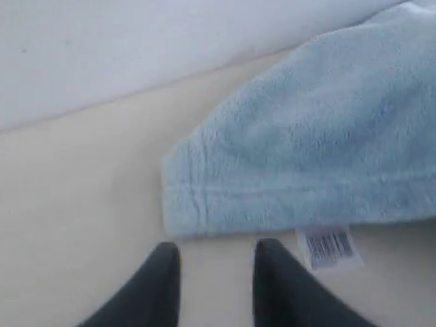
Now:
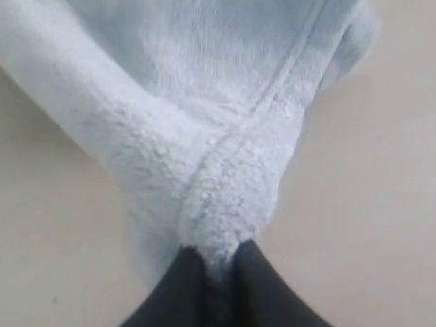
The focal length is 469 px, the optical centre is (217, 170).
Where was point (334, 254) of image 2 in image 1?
out of view
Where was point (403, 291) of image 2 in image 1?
out of view
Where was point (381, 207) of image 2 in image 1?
out of view
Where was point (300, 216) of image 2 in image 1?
out of view
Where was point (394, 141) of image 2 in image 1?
out of view
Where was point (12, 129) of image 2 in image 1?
out of view
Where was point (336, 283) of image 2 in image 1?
out of view
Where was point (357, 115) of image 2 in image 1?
out of view
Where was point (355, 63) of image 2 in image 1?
out of view
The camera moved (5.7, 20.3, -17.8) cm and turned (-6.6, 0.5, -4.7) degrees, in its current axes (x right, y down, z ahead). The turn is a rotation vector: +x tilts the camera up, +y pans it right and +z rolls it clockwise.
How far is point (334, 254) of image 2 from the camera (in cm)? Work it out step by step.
In image 1: out of view, so can't triangulate
Estimated depth ≈ 31.6 cm
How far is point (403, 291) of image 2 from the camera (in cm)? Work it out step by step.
In image 1: out of view, so can't triangulate
Estimated depth ≈ 31.7 cm
